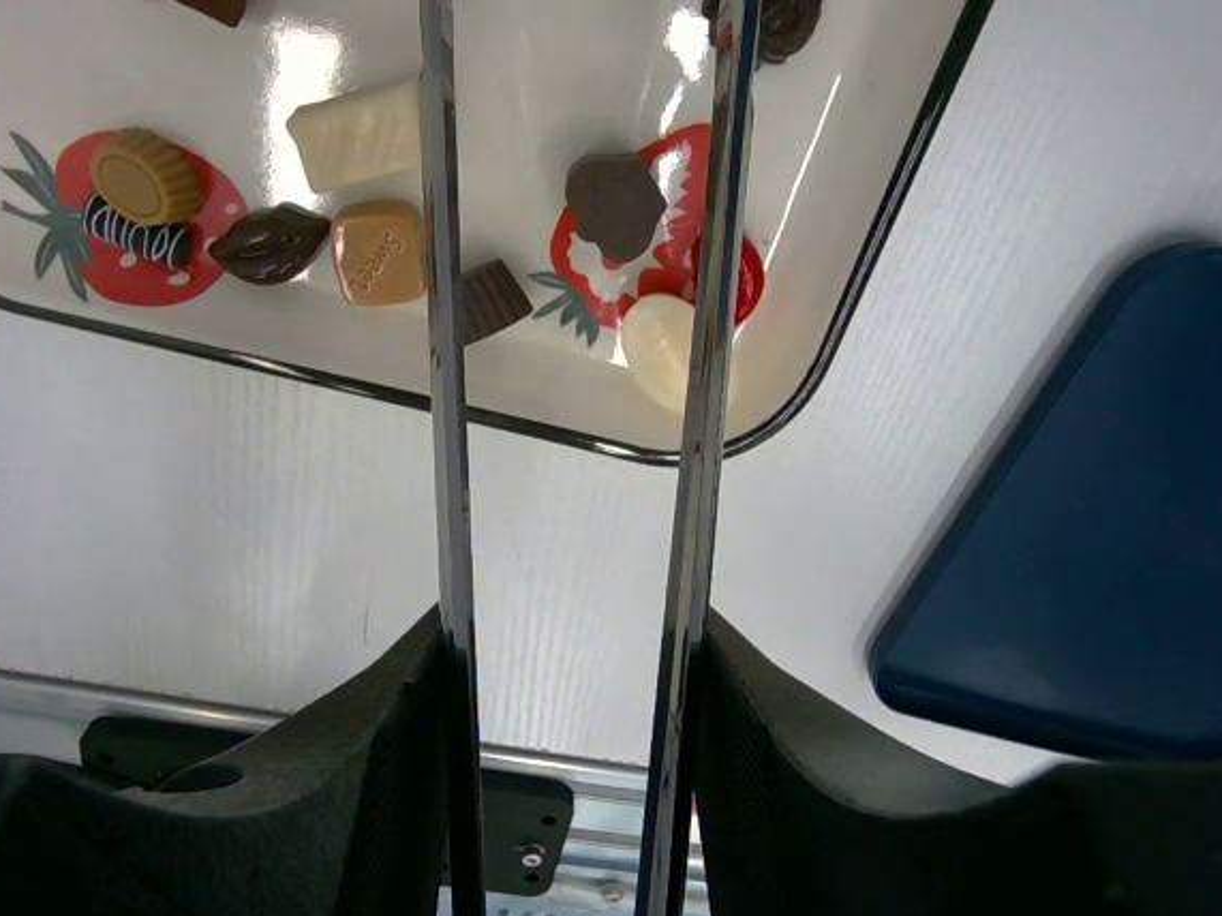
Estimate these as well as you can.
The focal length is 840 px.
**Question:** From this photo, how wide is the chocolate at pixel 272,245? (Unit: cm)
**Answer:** The chocolate at pixel 272,245: about 2.7 centimetres.

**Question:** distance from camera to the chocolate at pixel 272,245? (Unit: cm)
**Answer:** It's 22.3 centimetres away.

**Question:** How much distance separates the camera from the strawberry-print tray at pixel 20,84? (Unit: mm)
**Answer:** Estimated at 210 millimetres.

